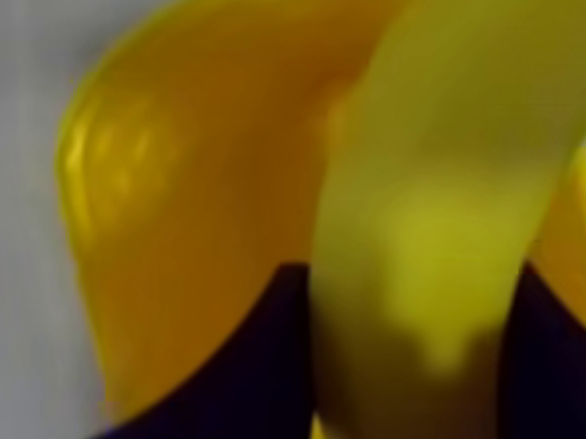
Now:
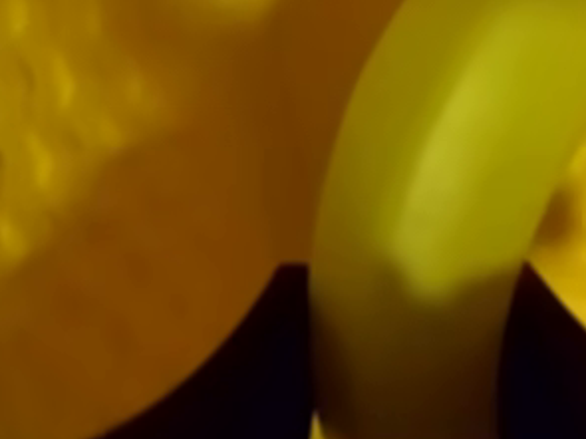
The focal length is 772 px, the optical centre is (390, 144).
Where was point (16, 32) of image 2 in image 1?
[136, 160]
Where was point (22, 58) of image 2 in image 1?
[139, 173]
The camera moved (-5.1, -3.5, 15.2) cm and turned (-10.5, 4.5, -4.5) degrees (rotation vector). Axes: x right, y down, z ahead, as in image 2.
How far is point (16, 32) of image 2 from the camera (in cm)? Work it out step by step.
Same point in image 1: (136, 160)
Lens distortion: too large to triangulate
Depth by eye ≈ 14.3 cm
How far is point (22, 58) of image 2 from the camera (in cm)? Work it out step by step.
Same point in image 1: (139, 173)
Lens distortion: too large to triangulate
Depth by eye ≈ 14.5 cm
